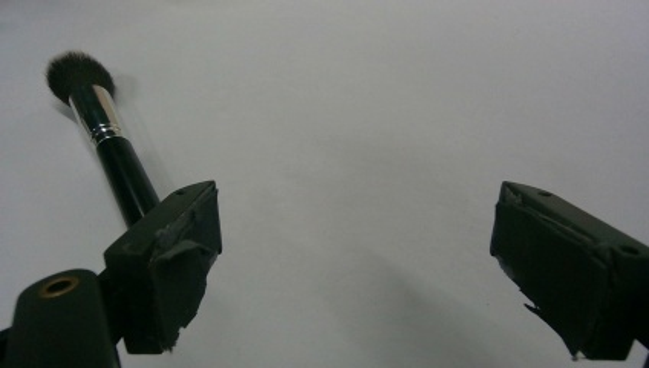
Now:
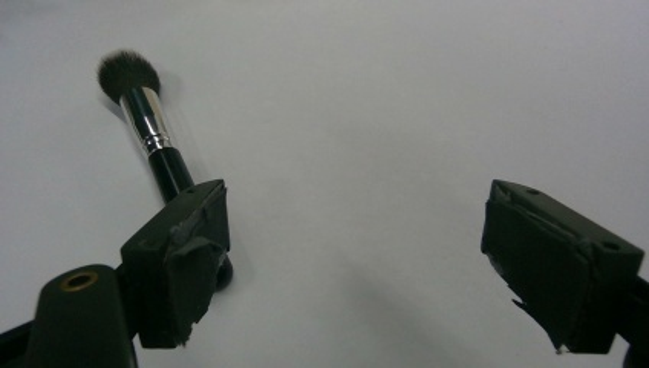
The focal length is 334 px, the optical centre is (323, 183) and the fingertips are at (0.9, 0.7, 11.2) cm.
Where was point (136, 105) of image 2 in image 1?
[86, 101]
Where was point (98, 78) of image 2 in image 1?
[46, 81]
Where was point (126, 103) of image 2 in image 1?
[75, 101]
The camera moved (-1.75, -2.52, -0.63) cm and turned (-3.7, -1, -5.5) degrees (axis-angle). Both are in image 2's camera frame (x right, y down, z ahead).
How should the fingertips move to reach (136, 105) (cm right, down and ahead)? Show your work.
In image 1: (86, 101)
Lens distortion: small
With the camera's turn undone = (86, 101) rotated by (3.7, 1, 5.5) degrees = (100, 56)
Shift in y = 56 - 105 = -49 px
Pixels from centre = 56 - 183 = -127 px
Depth = (focal length * move down - pixels from centre * move ahead) / shift = (334 * (-2.52) - (-127) * (-0.63)) / (-49) = (-841.68 - 80.01) / (-49) = -921.69 / (-49) = 18.8 cm
Right of the camera = (x - centre x) * depth / focal length = (136 - 323) * 18.8 / 334 = -10.5 cm
Down from the camera = (y - centre y) * depth / focal length = (105 - 183) * 18.8 / 334 = -4.4 cm
Offset = (right, down, depth) - fingertips = (-10.5, -4.4, 18.8) - (0.9, 0.7, 11.2) = (-11.4, -5.1, 7.6) cm
Would the fingertips close on that exact spot? no
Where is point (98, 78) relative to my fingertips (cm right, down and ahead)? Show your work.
In image 1: (46, 81)
Lens distortion: small
With the camera's turn undone = (46, 81) rotated by (3.7, 1, 5.5) degrees = (61, 32)
Shift in y = 32 - 78 = -46 px
Pixels from centre = 32 - 183 = -151 px
Depth = (focal length * move down - pixels from centre * move ahead) / shift = (334 * (-2.52) - (-151) * (-0.63)) / (-46) = (-841.68 - 95.13) / (-46) = -936.81 / (-46) = 20.4 cm
Right of the camera ≈ -13.9 cm
Down from the camera ≈ -6.5 cm
Offset = (right, down, depth) - fingertips = (-13.9, -6.5, 20.4) - (0.9, 0.7, 11.2) = (-14.8, -7.2, 9.2) cm
Would the fingertips close on that exact spot? no
